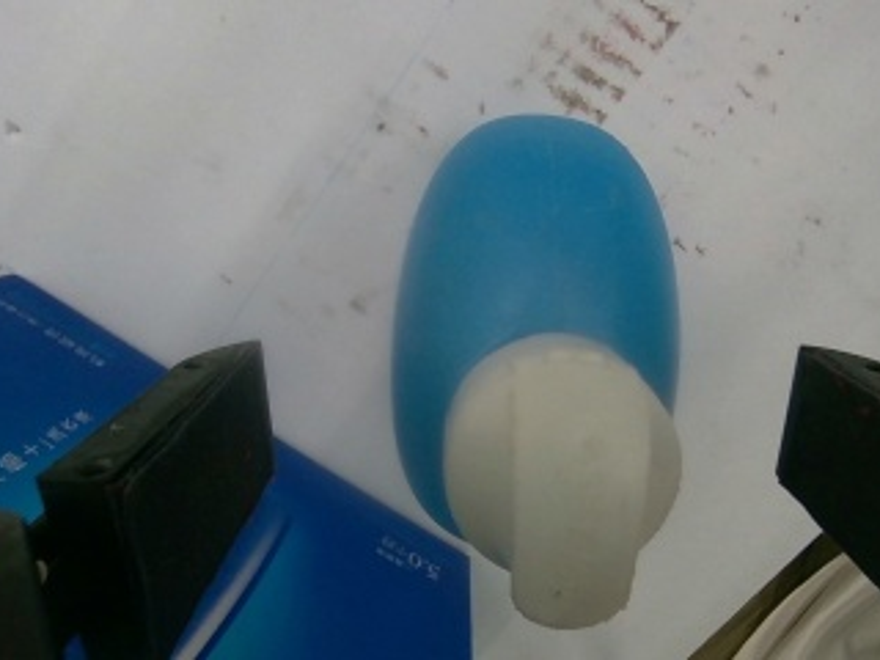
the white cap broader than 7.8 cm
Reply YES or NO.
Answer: NO
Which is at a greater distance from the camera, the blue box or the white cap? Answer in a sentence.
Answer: Ranking the blue box and the white cap by depth, the farther comes out as the blue box.
